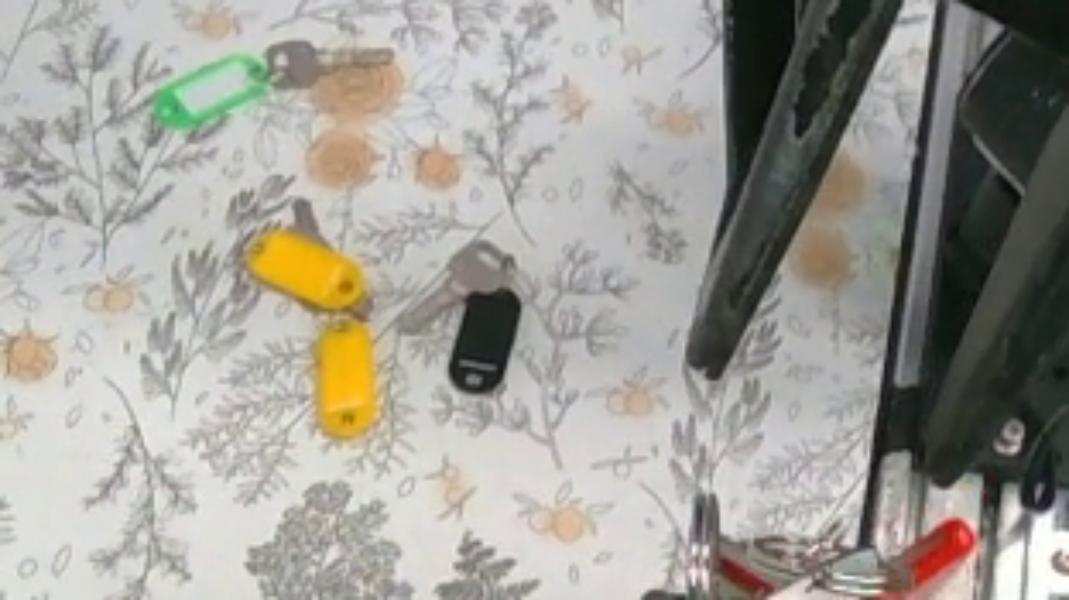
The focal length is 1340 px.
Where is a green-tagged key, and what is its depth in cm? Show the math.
Position in the image: (224, 84)
Opposite edges: (156, 116), (266, 68)
Size in pixels = √((266 - 156)² + (116 - 68)²) = 120 px
Real size ≈ 4.9 cm
Depth = focal length × real size / size in pixels = 1340 × 4.9 / 120 = 54.7 cm
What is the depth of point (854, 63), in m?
0.141
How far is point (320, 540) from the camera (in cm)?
47.8
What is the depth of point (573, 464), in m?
0.506
